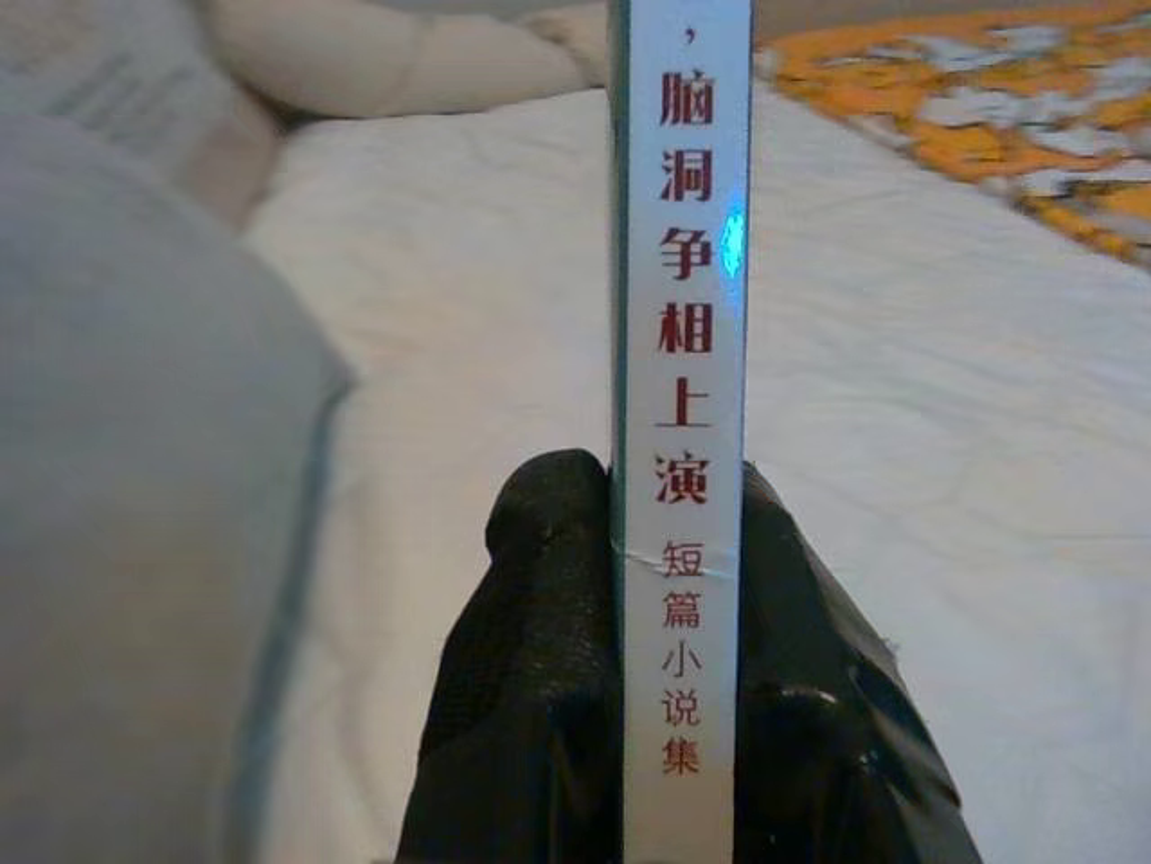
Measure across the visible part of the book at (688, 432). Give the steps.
Actual size ≈ 1.1 cm
Opposite edges: (614, 432), (743, 432)
Size in pixels = 743 − 614 = 129 px
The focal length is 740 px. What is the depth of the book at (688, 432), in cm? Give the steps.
Distance from the camera = focal length × actual size ÷ size in pixels = 740 × 1.1 ÷ 129 = 6.3 cm
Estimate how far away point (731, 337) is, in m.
0.063
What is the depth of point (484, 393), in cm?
50.2
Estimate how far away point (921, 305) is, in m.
0.573
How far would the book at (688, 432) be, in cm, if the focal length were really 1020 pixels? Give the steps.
Distance from the camera = focal length × actual size ÷ size in pixels = 1020 × 1.1 ÷ 129 = 8.7 cm
